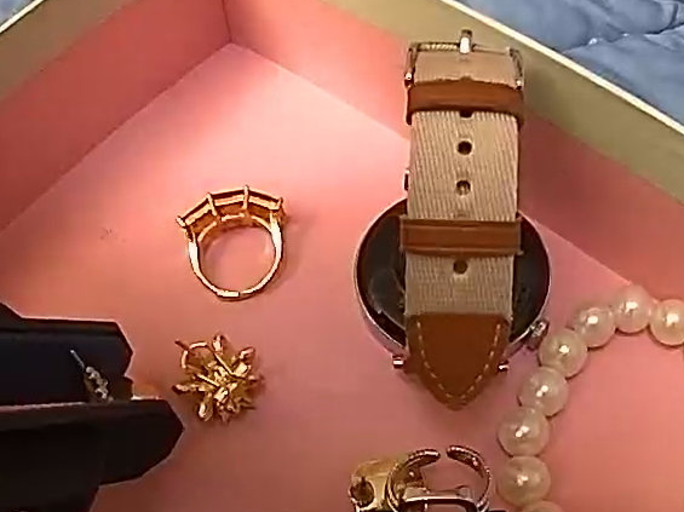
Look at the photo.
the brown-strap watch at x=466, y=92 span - 6.2 centimetres.
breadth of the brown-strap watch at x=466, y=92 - 1.7 centimetres.
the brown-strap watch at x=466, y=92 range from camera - 10.7 centimetres.
